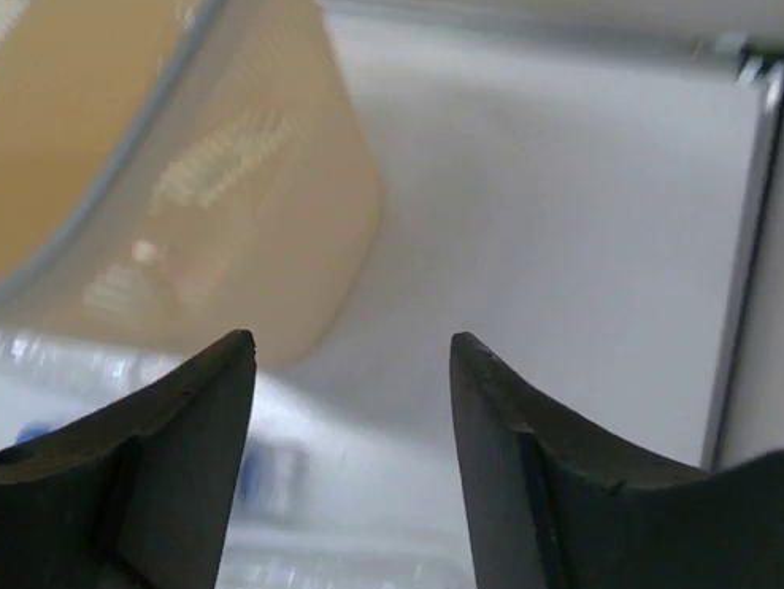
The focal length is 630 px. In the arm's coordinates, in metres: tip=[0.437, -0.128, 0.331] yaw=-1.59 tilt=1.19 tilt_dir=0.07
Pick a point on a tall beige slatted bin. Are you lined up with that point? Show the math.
Tall beige slatted bin: at (100, 30)
Going straight down, the gripper lands at: (462, 424)
Error right in the picture ~ -0.211 m
Error up in the picture ~ 0.238 m
Picture right, in the arm's axes = (cos(yaw), sin(yaw)) = (cos(-1.59), sin(-1.59)) = (-0.019, -1.000)
Picture up, in the arm's axes = (-sin(yaw), cos(yaw)) = (1.000, -0.019)
Move = error right * picture right + error up * picture up = -0.211 * (-0.019, -1.000) + 0.238 * (1.000, -0.019) = (0.242, 0.206) m
Target = tip + move = (0.437, -0.128) + (0.242, 0.206) = (0.679, 0.078) m
Distance to move = sqrt(0.242**2 + 0.206**2) = 0.318 m
Lined up (within 0.02 m)? 0.318 >= 0.02, so no
